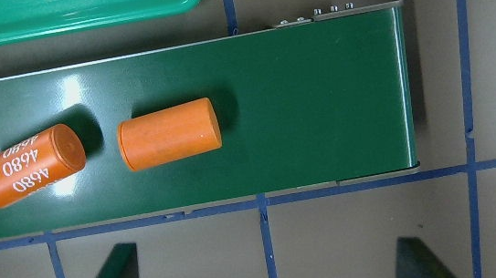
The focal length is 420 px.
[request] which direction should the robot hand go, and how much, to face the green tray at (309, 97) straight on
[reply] right: 5.6 cm, up: 3.3 cm
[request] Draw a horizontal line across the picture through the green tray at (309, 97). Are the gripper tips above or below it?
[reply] below
